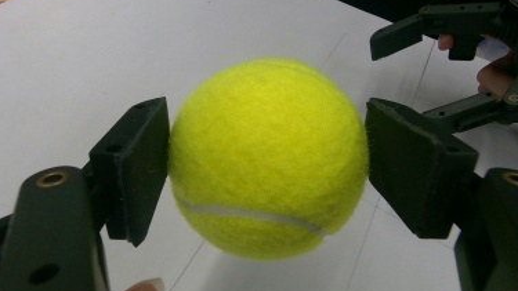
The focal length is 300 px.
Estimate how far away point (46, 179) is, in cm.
7.2
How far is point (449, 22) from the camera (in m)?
0.22
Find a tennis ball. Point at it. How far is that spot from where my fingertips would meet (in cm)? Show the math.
Where the fingertips would meet: pixel (260, 132), depth ≈ 10.8 cm
Tennis ball: pixel (268, 160), depth ≈ 6.8 cm
Ahead = object depth - fingertip depth = 6.8 - 10.8 = -4.0 cm
Right of the fingertips ≈ 0.0 cm
Down from the fingertips ≈ 0.8 cm
Straight-line distance = √(ahead² + right² + down²) = √((-4.0)² + 0.0² + 0.8²) = 4.1 cm
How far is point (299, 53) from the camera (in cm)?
31.2
